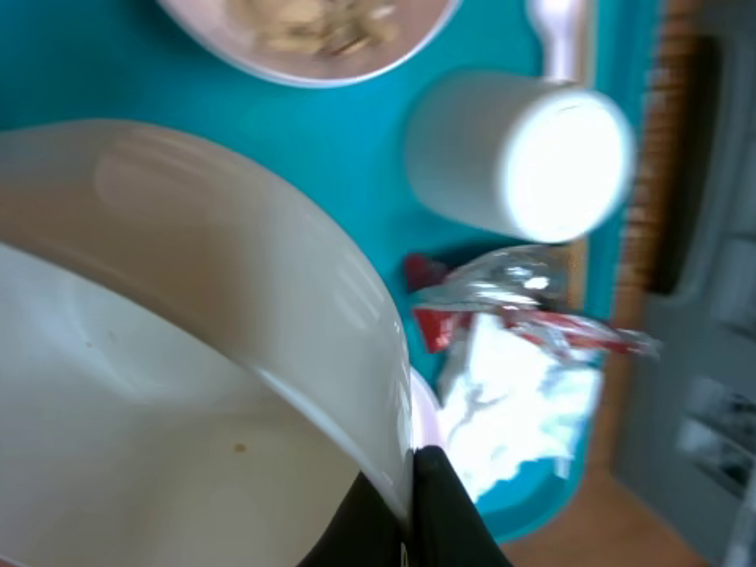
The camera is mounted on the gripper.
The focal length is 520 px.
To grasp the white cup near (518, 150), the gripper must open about 2.4 inches.
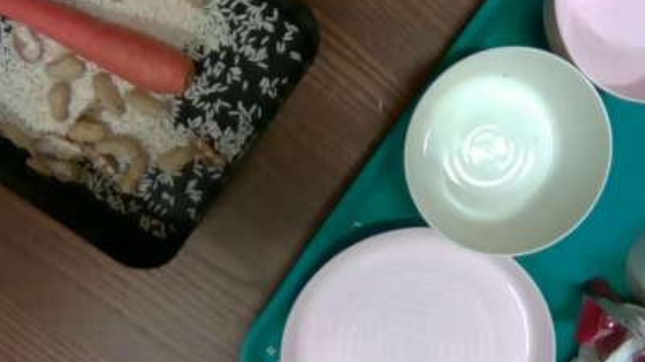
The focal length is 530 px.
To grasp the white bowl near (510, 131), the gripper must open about 4.7 inches.
